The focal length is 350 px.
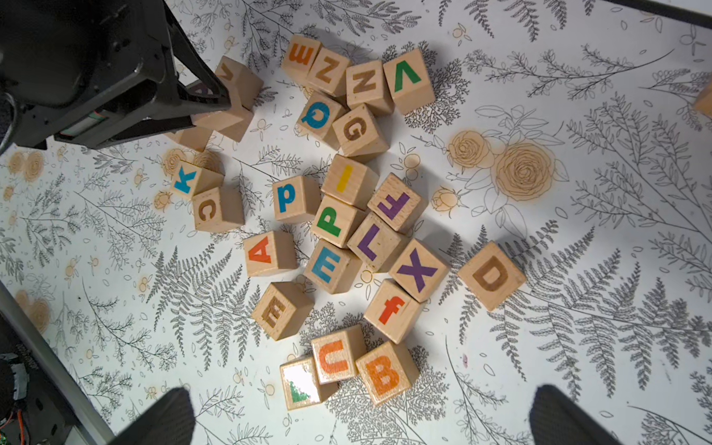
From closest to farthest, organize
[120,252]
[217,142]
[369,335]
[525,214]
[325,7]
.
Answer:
[525,214], [369,335], [325,7], [217,142], [120,252]

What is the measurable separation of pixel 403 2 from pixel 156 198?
30.1 cm

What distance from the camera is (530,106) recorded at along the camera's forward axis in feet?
0.81

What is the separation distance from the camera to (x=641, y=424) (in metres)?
0.21

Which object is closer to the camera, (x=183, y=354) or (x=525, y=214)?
(x=525, y=214)

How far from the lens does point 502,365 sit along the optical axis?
23.6cm

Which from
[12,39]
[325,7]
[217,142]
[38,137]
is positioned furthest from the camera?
[217,142]

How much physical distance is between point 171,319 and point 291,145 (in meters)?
0.20

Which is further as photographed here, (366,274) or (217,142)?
(217,142)

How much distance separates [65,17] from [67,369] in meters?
0.39

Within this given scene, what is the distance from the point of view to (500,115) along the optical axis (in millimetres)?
253

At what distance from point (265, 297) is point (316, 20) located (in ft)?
0.78

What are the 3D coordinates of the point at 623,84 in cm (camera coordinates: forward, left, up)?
(22.7, -17.8, 8.6)

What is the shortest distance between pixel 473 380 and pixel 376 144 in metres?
0.17

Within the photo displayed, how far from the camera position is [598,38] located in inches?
9.26

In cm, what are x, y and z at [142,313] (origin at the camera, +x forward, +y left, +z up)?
(35.3, 21.4, -8.4)

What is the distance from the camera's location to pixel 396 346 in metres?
0.24

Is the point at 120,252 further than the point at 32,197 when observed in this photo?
No

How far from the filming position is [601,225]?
0.735 feet

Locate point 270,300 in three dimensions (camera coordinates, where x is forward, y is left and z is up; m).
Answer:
(0.269, 0.065, -0.055)

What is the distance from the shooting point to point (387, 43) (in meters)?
0.29

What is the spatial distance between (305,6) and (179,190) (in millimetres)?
200

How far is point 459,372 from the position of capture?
0.802 ft
